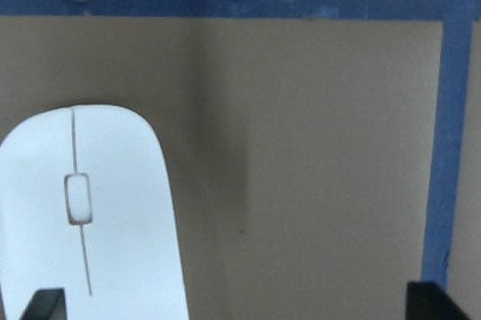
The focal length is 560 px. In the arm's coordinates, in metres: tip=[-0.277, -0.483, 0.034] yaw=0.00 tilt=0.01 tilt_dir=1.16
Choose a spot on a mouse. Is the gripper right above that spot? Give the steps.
Mouse: at (94, 242)
Spot straight below the gripper: (224, 249)
Offset right in the image ~ -0.041 m
Offset up in the image ~ 0.012 m
Image right, in the arm's axes = (cos(yaw), sin(yaw)) = (cos(0.00), sin(0.00)) = (1.000, 0.000)
Image up, in the arm's axes = (-sin(yaw), cos(yaw)) = (0.000, 1.000)
Move = offset right * image right + offset up * image up = -0.041 * (1.000, 0.000) + 0.012 * (0.000, 1.000) = (-0.041, 0.012) m
Goal = tip + move = (-0.277, -0.483) + (-0.041, 0.012) = (-0.318, -0.471) m
Distance to move = sqrt((-0.041)**2 + 0.012**2) = 0.043 m
Lined up (within 0.02 m)? 0.043 >= 0.02, so no
